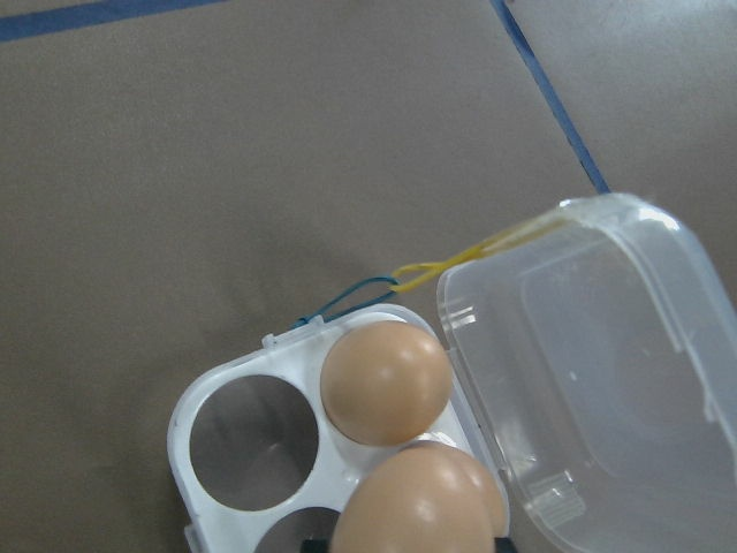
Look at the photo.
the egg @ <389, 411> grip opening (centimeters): 4.6
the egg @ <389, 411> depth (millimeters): 179
